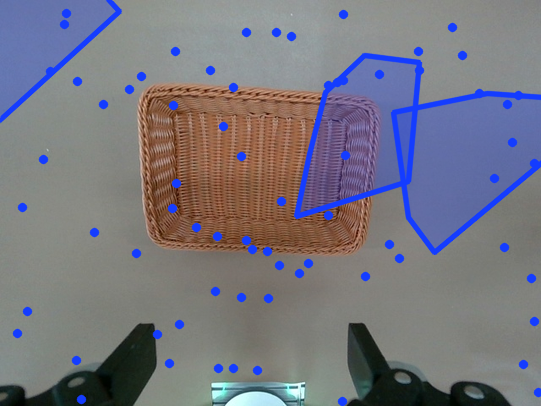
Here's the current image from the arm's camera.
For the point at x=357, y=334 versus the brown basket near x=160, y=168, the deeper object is the brown basket near x=160, y=168.
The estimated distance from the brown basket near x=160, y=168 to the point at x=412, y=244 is 0.45m.
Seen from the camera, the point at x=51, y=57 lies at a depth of 0.48m.
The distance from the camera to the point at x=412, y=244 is 0.59m.
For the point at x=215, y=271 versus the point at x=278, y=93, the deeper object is the point at x=215, y=271.
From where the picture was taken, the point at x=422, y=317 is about 0.63m away.
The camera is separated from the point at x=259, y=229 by 0.54m.
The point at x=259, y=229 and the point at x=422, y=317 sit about 0.37m from each other.
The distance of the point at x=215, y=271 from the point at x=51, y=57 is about 0.42m.
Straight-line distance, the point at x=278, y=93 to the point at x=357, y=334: 0.38m.
